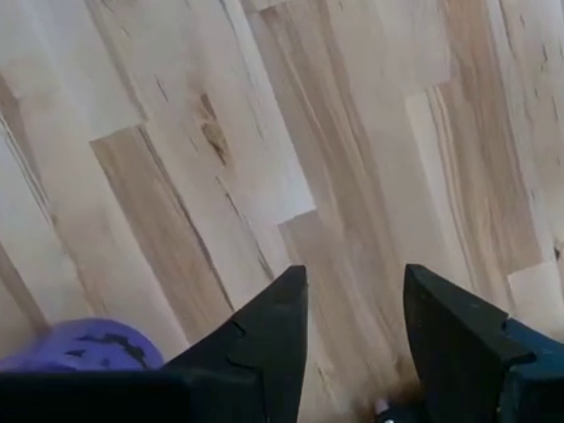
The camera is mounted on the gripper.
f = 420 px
Depth reading at pixel <120, 211> in millimeters? Just the number.

317

How much distance separates the camera from pixel <499, 43> in millimeters? Just the number.

296

What is the distance between the camera and pixel <386, 172> in millimeters? Just the number.

317

Tell me the distance from the viewpoint to pixel <342, 42>. Report lengths in millimeters. Just the number.

294

